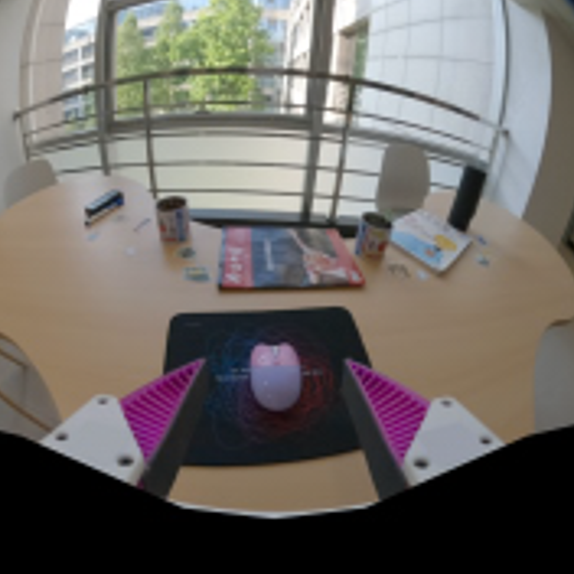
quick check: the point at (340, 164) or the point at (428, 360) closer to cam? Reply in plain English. Between the point at (340, 164) and the point at (428, 360), the one more in the foreground is the point at (428, 360).
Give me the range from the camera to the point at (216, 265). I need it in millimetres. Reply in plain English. The point at (216, 265) lies at roughly 551 millimeters from the camera.
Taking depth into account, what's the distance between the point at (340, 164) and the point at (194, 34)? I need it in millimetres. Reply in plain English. As the crow flies, the point at (340, 164) to the point at (194, 34) is 1331 millimeters.
